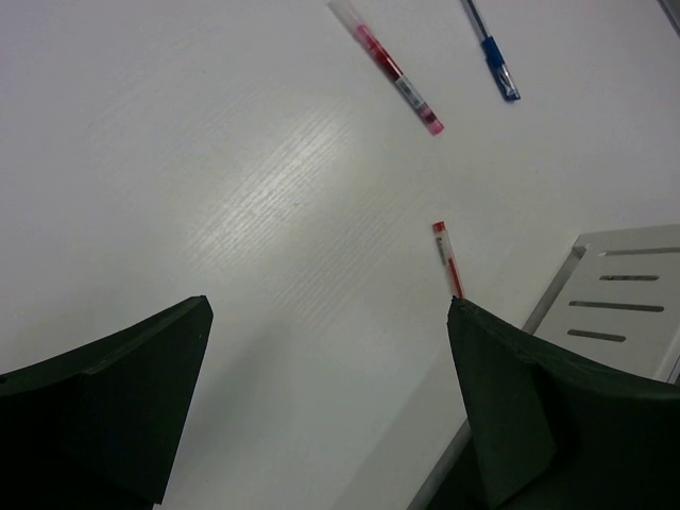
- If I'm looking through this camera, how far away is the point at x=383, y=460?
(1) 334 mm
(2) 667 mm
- 1
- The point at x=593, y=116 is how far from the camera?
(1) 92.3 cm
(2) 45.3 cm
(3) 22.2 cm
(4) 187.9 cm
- 2
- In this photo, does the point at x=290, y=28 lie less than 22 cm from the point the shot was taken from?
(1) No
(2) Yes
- 1
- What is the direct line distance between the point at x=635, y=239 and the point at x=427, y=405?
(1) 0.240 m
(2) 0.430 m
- 1
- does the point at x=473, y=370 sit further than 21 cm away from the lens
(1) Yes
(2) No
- 2
